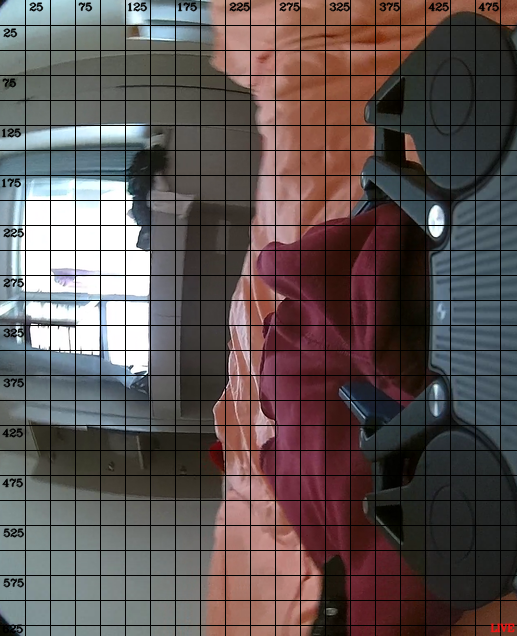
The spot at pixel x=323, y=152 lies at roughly 0.25 m from the camera.
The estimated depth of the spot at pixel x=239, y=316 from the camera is 0.65 m.
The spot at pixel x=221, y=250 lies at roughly 2.18 m from the camera.
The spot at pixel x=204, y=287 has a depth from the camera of 2.21 m.
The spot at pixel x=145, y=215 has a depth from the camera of 1.61 m.
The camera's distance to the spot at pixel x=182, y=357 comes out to 2.27 m.
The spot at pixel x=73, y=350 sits 2.22 m from the camera.
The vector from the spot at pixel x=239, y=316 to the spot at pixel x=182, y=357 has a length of 1.74 m.
